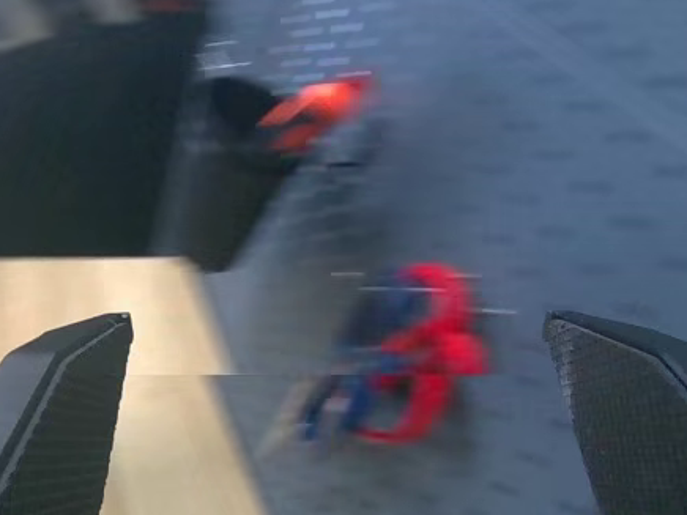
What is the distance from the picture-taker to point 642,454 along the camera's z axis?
0.275 feet

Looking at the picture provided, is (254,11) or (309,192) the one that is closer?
(309,192)

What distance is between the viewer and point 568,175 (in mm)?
271

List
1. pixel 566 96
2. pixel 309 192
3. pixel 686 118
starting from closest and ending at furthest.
1. pixel 686 118
2. pixel 566 96
3. pixel 309 192

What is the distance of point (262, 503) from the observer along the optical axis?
0.48 m

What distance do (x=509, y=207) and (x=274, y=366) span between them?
9.85 inches

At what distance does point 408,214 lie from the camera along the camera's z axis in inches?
13.82

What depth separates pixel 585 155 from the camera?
0.27 m

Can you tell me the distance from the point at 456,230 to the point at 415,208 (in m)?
0.03

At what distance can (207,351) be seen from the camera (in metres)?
0.58

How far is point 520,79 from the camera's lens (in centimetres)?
29.2

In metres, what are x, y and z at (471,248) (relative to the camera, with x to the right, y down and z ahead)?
(0.062, -0.004, 0.313)

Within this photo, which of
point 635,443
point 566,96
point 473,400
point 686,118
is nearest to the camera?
point 635,443

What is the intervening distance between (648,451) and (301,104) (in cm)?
30.0

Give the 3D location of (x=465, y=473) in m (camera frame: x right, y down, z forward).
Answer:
(0.061, 0.109, 0.317)

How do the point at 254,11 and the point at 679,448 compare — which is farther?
the point at 254,11

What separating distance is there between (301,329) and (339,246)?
76 millimetres

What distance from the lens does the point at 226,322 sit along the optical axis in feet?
1.86

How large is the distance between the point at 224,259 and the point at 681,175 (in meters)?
0.27

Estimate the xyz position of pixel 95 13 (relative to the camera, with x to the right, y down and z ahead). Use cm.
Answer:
(-9.9, -9.8, 24.0)

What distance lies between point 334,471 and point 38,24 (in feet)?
1.04

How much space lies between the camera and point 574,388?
0.10m

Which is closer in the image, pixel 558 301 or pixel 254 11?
pixel 558 301
